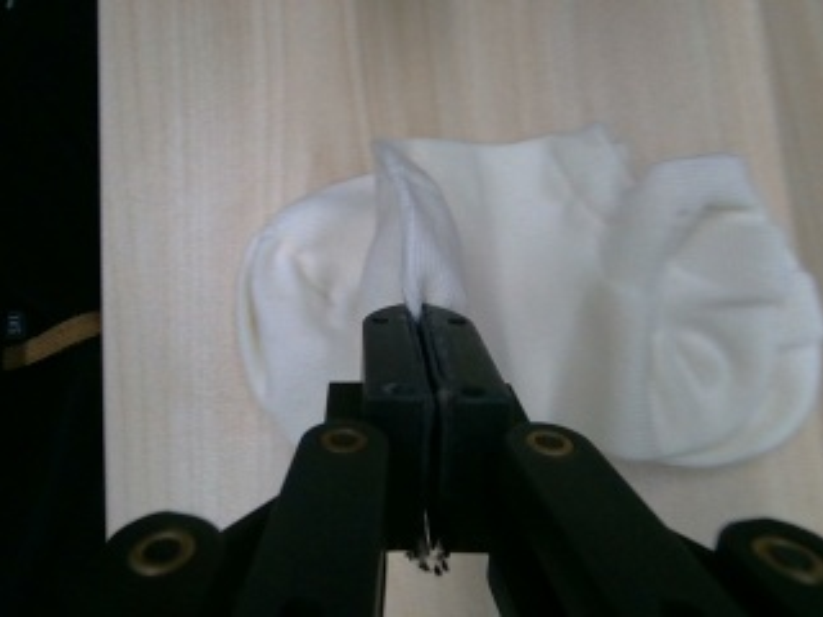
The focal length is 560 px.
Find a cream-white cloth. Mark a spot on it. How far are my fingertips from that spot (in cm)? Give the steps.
Where the fingertips would meet: pixel (401, 341), depth ≈ 11.2 cm
Cream-white cloth: pixel (631, 289), depth ≈ 15.9 cm
Forward = object depth - fingertip depth = 15.9 - 11.2 = 4.7 cm
Right of the fingertips ≈ 6.9 cm
Down from the fingertips ≈ -1.2 cm
Distance = √(forward² + right² + down²) = √(4.7² + 6.9² + (-1.2)²) = 8.4 cm
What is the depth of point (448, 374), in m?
0.081
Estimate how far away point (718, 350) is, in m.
0.155
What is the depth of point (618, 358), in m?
0.157
